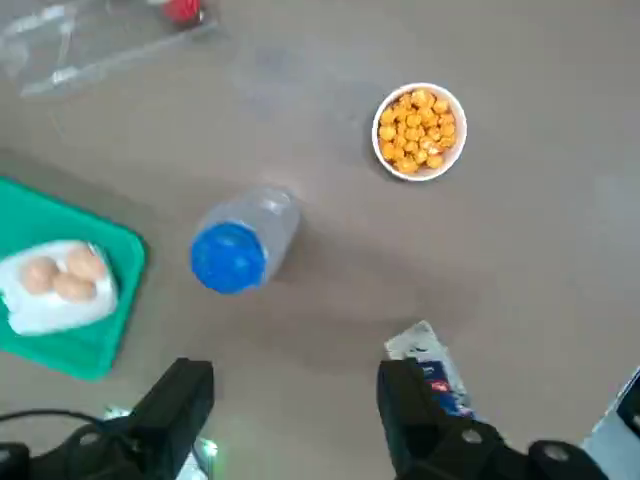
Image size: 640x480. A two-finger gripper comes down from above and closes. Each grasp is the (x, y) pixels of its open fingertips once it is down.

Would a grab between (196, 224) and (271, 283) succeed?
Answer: Yes

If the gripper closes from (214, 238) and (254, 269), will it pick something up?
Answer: No

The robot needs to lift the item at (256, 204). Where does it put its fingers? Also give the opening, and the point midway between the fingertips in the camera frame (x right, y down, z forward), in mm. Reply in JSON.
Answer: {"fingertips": [[202, 215], [275, 281]], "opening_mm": 90, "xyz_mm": [-78, 4, 359]}

